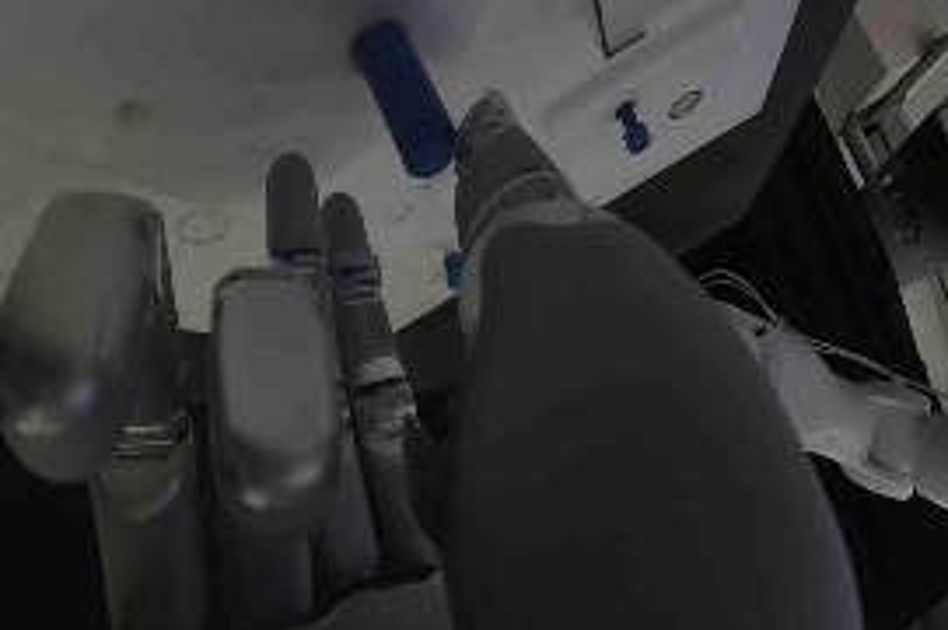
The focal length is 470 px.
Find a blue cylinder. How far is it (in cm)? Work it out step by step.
Location: (414, 113)
Edges: (372, 30), (442, 171)
Apparent span = √((442 - 372)² + (171 - 30)²) = 157 px
Actual span ≈ 3.9 cm
Distance = focal length · actual span / apparent span = 470 · 3.9 / 157 = 11.7 cm
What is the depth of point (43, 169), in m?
0.116
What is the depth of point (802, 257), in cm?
110.9
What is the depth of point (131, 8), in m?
0.084
